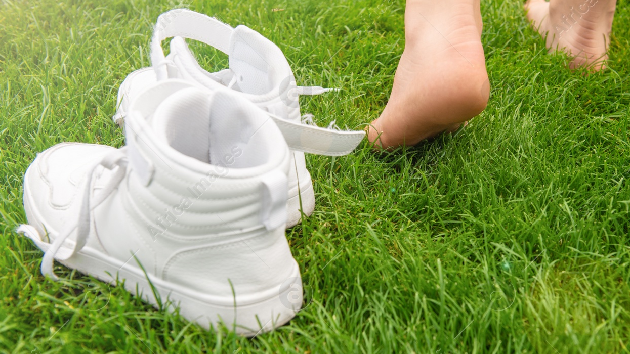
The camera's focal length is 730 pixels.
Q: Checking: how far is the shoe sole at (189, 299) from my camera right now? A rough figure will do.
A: 63 centimeters
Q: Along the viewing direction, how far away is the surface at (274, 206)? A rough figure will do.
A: 59 centimeters
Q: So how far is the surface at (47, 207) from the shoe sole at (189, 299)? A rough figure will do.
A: 18 centimeters
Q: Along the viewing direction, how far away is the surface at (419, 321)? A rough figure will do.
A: 65 centimeters
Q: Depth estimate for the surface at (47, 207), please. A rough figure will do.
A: 69 centimeters
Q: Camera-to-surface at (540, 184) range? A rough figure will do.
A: 79 centimeters
